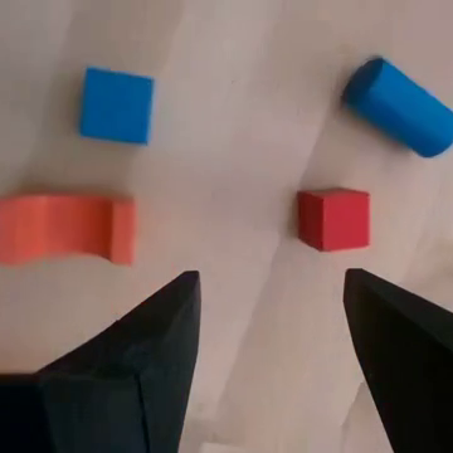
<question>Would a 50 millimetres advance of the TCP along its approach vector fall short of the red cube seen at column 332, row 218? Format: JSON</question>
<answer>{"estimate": true}</answer>
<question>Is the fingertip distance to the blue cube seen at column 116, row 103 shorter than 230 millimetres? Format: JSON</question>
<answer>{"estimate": true}</answer>
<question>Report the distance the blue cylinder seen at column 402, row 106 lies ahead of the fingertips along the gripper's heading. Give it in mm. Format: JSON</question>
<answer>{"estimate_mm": 130}</answer>
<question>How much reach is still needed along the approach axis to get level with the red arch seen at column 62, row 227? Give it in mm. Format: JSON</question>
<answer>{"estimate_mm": 88}</answer>
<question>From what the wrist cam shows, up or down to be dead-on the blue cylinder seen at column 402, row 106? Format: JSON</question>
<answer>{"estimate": "up"}</answer>
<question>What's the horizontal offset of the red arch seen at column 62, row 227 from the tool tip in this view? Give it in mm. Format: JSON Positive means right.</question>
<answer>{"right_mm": -93}</answer>
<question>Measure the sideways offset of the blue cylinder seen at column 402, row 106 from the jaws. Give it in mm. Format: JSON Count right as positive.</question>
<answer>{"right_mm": 81}</answer>
